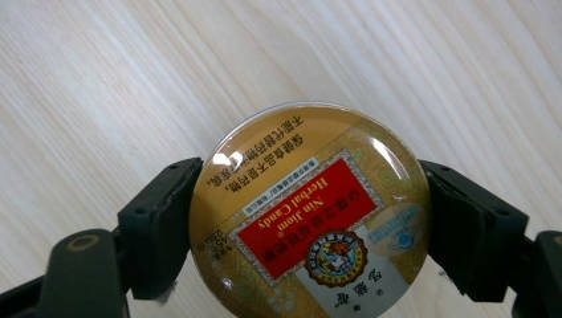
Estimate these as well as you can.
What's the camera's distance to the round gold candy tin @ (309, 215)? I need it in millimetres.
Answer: approx. 71 mm
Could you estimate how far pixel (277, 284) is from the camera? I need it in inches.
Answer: approx. 2.9 in
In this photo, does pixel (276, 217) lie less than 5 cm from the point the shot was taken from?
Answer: no
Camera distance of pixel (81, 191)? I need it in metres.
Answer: approx. 0.139 m
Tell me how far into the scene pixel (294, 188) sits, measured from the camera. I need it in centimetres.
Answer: approx. 7.1 cm
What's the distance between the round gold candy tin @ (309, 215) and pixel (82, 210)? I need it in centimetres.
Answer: approx. 12.5 cm
